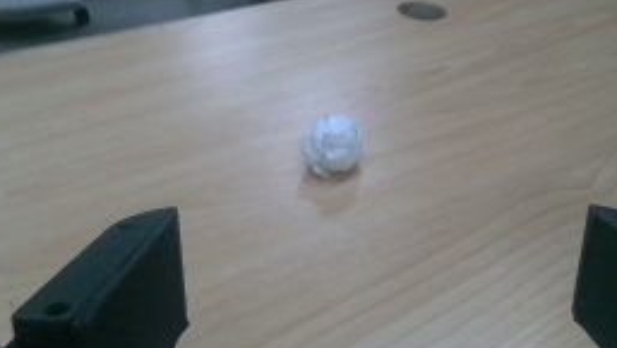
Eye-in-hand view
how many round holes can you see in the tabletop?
there's one round hole in the tabletop.
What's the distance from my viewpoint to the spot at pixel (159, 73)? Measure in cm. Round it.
41 cm.
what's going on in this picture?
a small crumpled white ball sits on a light wood-grain table, with black gripper fingers at the left and right edges.
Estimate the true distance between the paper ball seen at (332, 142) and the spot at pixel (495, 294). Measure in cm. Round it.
12 cm.
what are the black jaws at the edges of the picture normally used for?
gripping and picking things up
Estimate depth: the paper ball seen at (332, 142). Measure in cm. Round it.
30 cm.
